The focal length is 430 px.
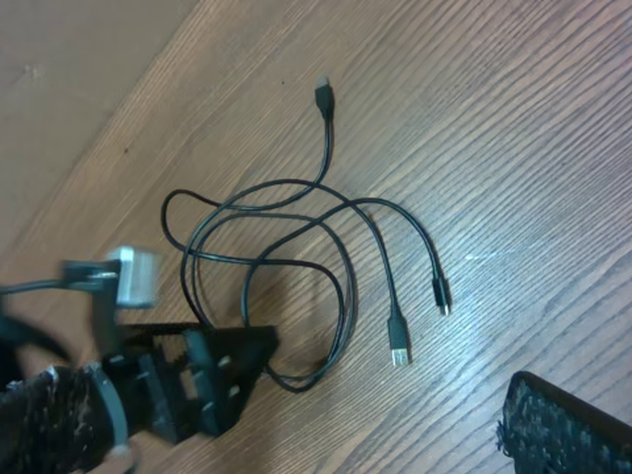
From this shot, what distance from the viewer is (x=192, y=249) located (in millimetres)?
490

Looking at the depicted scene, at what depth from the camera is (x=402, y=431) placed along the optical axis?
13.80 inches

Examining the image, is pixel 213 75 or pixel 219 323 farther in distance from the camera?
pixel 213 75

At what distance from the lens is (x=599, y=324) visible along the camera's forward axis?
0.30 m

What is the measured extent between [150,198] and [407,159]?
0.33 metres

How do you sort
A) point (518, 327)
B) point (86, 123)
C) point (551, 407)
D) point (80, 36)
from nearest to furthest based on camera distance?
point (551, 407) < point (518, 327) < point (80, 36) < point (86, 123)

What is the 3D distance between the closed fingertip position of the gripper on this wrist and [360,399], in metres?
0.30

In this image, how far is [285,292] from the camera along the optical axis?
0.42 meters

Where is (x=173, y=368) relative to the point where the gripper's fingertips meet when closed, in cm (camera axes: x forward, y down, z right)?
(17.4, 4.9, -8.7)

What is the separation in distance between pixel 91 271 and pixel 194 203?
220 mm

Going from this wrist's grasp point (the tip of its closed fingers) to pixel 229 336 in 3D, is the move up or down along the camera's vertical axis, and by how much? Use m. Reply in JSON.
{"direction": "down", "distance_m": 0.032}

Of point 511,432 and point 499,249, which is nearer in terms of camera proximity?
point 511,432

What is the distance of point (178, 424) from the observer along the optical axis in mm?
265

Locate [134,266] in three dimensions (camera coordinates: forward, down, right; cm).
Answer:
(28.7, 2.0, -12.4)

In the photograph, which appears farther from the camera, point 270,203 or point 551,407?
point 270,203

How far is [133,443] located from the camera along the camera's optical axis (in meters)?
0.49

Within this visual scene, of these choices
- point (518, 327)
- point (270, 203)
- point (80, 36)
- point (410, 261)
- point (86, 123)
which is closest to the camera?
point (518, 327)

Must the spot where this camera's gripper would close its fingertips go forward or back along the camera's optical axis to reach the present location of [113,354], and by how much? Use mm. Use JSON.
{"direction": "forward", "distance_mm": 183}

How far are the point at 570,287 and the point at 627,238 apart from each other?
49 mm

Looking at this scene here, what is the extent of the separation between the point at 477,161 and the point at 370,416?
23.2 centimetres

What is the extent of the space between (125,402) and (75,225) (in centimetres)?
43.6

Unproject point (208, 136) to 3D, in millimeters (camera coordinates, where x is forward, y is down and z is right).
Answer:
(509, -121, -129)

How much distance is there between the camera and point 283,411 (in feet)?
1.32

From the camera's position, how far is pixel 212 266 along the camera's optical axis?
1.551 feet

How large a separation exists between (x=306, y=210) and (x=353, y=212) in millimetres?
52

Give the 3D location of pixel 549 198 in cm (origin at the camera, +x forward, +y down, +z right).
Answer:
(32.7, -2.9, 17.6)

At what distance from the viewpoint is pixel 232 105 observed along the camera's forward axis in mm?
497
